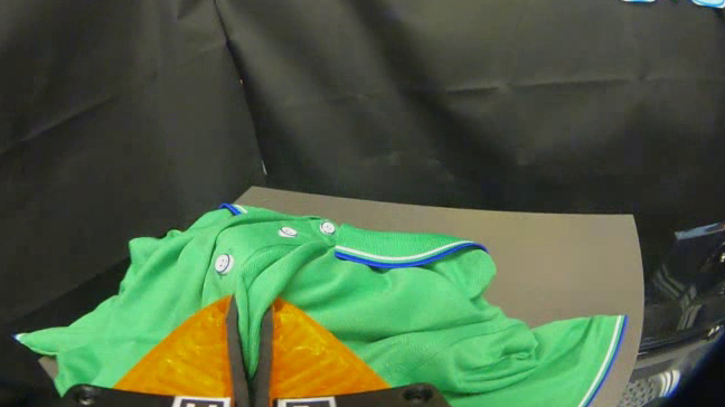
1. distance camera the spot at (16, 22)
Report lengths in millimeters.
Roughly 314 mm.
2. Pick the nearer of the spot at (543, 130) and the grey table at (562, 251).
It looks like the grey table at (562, 251) is nearer.
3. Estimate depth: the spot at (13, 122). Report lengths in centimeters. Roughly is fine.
37 cm from the camera.
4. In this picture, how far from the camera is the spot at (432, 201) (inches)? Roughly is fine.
Looks like 36 in.
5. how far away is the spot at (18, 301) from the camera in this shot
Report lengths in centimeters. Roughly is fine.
Approximately 42 cm.
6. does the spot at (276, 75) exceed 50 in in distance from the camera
No.
